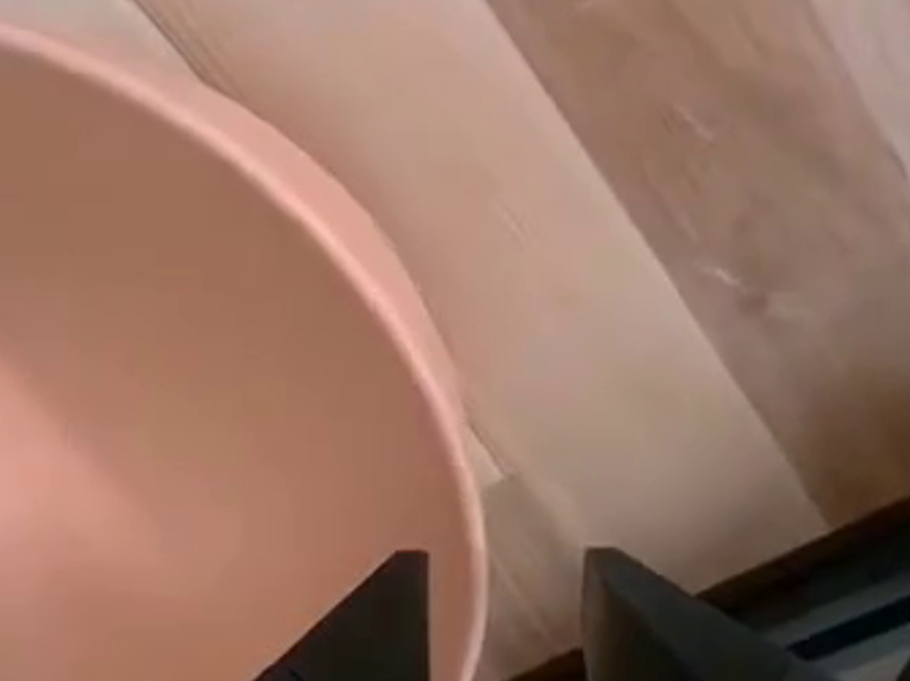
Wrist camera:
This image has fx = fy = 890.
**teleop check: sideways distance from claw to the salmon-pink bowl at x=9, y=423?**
10.1 cm to the left

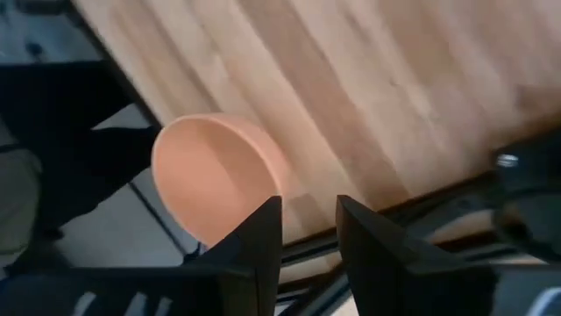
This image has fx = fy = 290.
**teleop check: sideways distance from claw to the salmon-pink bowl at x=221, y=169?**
9.2 cm to the left

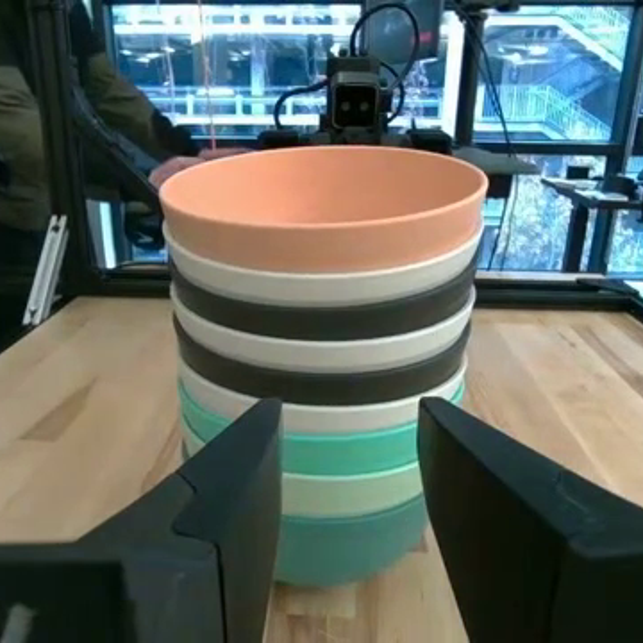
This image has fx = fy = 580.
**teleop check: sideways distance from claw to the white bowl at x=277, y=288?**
2.0 cm to the left

